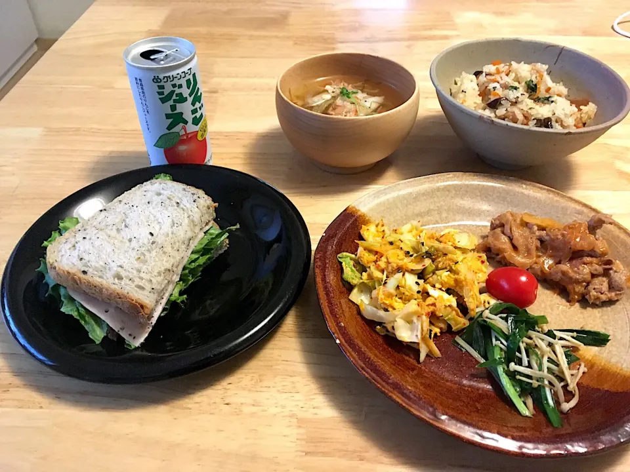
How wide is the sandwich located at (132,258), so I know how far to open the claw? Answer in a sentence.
I'd estimate 82mm.
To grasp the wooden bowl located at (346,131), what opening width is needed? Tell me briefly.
About 112mm, judging by the image.
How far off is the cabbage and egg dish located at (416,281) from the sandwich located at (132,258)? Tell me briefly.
~193mm
